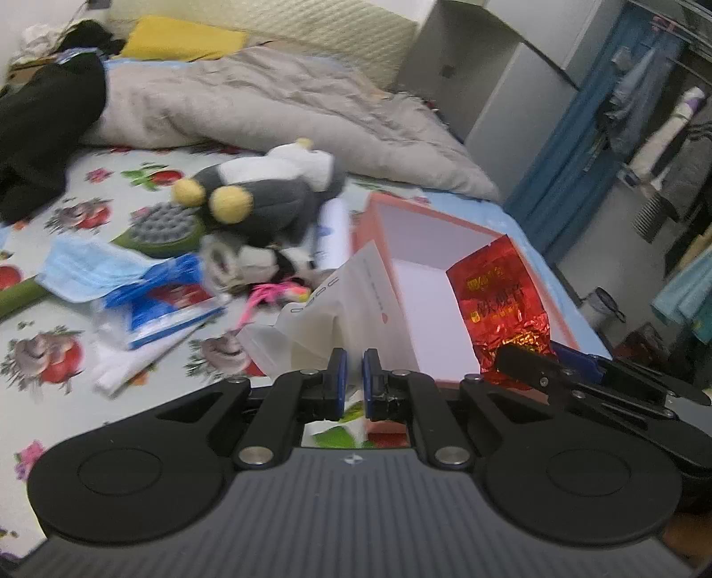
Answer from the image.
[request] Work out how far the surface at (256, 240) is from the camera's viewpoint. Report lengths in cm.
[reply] The depth is 43.2 cm.
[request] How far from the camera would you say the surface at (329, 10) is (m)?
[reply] Estimated at 1.409 m.
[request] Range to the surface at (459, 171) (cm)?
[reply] It's about 94.4 cm away.
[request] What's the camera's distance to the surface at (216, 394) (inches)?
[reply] The depth is 3.2 in.
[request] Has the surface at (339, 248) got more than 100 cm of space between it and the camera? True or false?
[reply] false
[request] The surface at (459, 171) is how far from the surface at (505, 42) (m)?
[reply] Roughly 1.376 m in a straight line.
